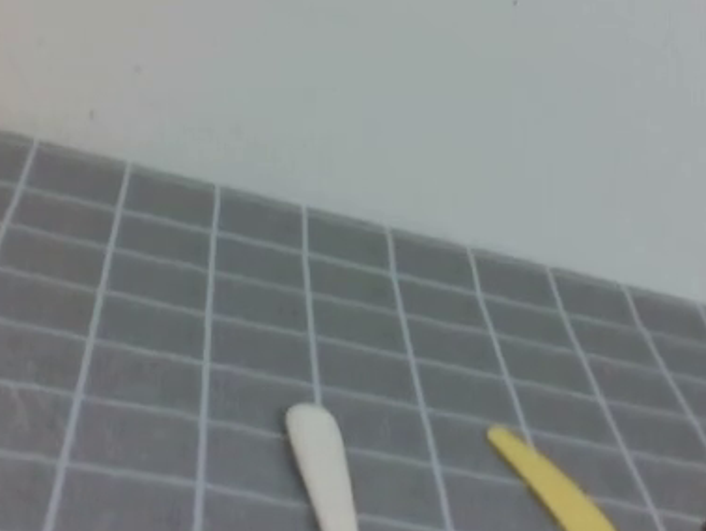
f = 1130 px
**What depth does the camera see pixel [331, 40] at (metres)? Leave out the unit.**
0.57

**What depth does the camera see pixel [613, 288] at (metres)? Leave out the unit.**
0.65

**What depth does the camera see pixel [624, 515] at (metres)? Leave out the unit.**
0.48

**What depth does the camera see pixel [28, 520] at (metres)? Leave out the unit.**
0.37

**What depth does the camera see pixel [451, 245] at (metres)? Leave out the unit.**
0.63

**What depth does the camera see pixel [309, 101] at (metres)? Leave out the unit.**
0.59

